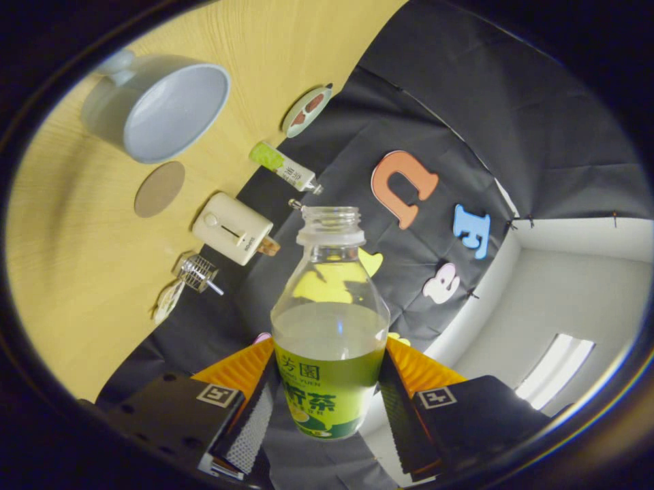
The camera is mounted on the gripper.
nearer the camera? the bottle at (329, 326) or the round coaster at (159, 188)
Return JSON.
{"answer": "bottle"}

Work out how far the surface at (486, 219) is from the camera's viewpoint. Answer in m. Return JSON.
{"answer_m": 1.038}

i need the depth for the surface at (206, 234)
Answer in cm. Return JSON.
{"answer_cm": 46.7}

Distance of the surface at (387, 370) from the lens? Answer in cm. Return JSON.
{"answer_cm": 9.8}

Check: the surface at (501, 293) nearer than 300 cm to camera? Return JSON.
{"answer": true}

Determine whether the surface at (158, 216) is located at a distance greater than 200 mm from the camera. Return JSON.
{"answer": true}

